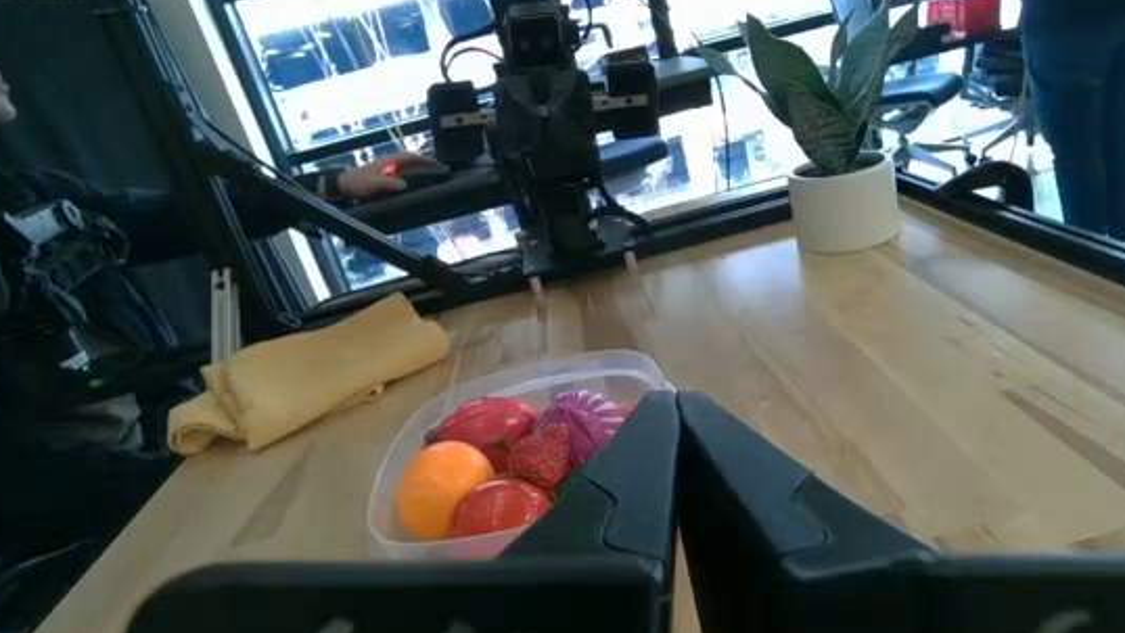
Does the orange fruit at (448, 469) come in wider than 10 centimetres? No.
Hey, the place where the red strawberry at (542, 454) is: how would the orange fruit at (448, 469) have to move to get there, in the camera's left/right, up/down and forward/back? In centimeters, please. Right: 5.0 centimetres, up: 0.8 centimetres, back: 0.1 centimetres.
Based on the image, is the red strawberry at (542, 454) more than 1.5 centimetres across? Yes.
